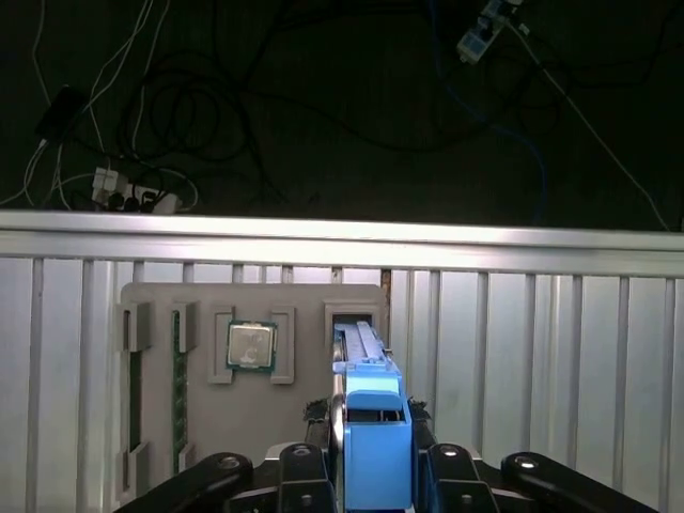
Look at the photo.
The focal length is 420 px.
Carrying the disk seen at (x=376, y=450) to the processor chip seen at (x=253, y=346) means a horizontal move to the left in the frame.
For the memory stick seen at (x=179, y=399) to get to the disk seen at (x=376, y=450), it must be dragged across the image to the right.
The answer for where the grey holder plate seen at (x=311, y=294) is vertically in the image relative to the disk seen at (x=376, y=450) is up.
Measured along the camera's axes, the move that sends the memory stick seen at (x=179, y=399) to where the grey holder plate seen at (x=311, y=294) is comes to 4in right, 3in up and 1in forward.
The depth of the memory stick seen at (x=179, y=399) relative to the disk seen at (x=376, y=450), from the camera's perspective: farther.
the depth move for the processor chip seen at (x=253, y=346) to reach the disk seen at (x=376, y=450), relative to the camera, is closer
